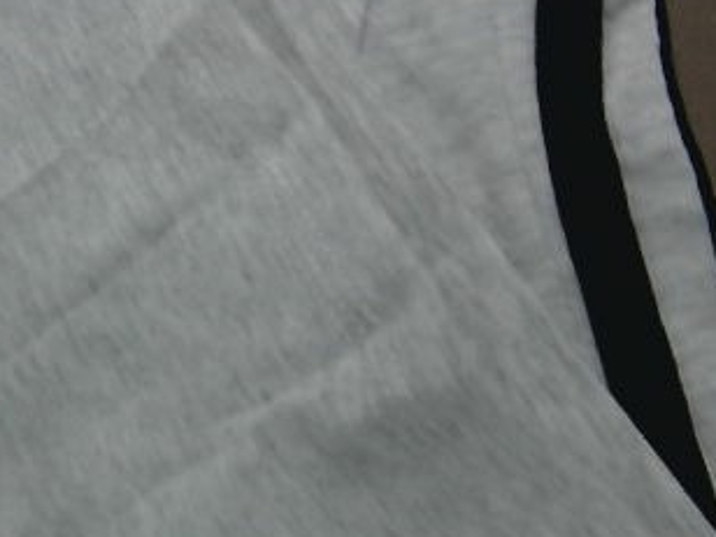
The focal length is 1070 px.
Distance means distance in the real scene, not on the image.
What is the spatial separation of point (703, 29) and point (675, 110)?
0.022m

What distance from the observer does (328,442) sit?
0.613 ft

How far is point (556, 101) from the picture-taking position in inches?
7.43

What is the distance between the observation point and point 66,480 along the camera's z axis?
0.639 ft

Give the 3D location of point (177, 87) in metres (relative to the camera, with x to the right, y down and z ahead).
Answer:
(-0.035, -0.035, 0.205)

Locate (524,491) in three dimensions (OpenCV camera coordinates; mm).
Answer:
(27, 37, 179)

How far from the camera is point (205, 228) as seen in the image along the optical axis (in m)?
0.198

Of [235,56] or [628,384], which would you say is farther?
[235,56]

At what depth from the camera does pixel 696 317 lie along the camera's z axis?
0.587ft

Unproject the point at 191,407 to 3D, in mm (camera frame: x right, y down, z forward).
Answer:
(-30, 25, 193)

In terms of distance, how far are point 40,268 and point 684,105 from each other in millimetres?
122

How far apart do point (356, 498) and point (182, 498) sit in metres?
0.032

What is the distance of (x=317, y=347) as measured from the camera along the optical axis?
0.625 feet

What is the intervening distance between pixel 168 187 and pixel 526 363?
74mm

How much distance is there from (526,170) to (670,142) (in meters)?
0.024

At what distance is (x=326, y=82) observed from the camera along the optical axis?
19.9cm

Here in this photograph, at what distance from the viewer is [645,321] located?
7.14 inches

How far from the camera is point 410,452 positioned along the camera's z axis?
0.603 ft

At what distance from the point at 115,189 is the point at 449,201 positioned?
64 mm
